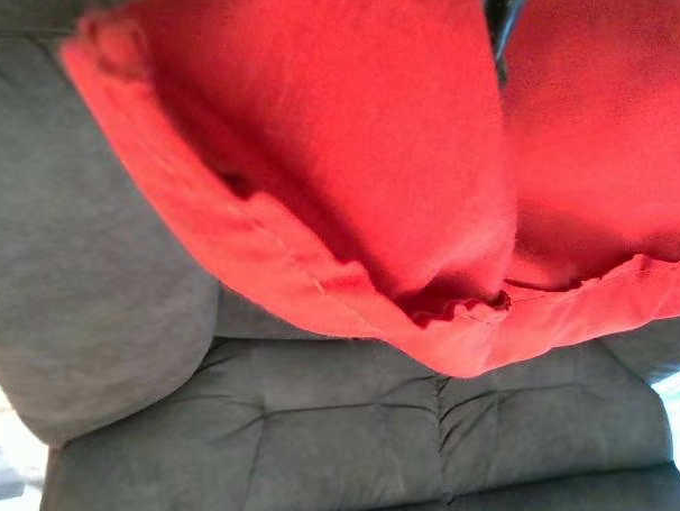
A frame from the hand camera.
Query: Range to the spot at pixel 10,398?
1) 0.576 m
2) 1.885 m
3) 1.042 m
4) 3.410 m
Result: 1)
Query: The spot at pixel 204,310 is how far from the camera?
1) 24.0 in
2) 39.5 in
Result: 1)
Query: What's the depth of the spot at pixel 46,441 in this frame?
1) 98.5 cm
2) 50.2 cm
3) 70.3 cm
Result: 3)
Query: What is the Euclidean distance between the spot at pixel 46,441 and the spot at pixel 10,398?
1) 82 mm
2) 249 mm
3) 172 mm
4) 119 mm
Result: 3)
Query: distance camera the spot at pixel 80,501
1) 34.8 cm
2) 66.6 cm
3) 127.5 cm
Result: 2)
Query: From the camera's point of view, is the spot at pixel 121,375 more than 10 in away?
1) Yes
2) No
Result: 1)
